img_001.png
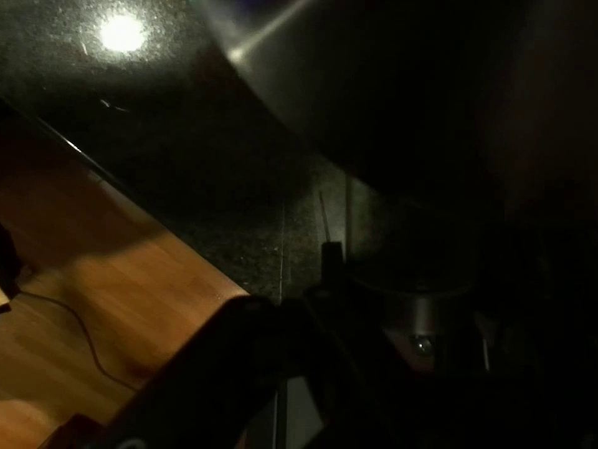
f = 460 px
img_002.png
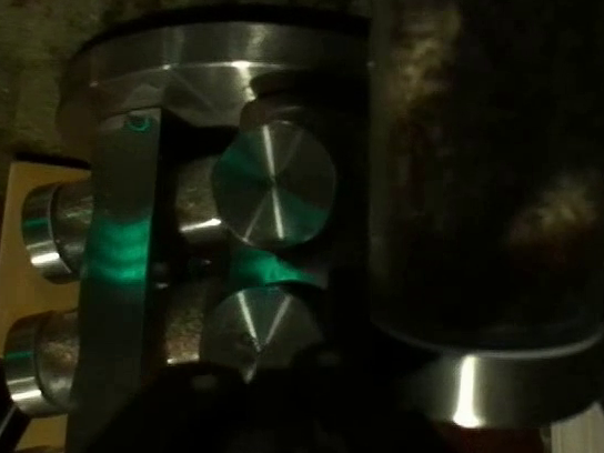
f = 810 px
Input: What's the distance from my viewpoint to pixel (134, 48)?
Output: The depth at pixel (134, 48) is 31 centimetres.
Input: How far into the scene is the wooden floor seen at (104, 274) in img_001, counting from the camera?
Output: The range from the camera to the wooden floor seen at (104, 274) in img_001 is 152 centimetres.
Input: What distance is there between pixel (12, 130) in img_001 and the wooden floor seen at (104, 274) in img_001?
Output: The distance from pixel (12, 130) in img_001 to the wooden floor seen at (104, 274) in img_001 is 50 centimetres.
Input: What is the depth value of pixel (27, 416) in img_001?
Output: The camera is separated from pixel (27, 416) in img_001 by 174 centimetres.
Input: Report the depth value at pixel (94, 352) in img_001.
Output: The distance from the camera to pixel (94, 352) in img_001 comes out to 164 centimetres.
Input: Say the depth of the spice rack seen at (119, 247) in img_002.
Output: The z-distance from the camera to the spice rack seen at (119, 247) in img_002 is 33 centimetres.
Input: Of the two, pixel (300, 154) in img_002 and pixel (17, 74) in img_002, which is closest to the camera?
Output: Pixel (300, 154) in img_002 and pixel (17, 74) in img_002 differ in depth, and the closer of them is pixel (300, 154) in img_002.
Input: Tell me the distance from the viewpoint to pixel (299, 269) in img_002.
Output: Pixel (299, 269) in img_002 appears at a camera distance of 29 centimetres.
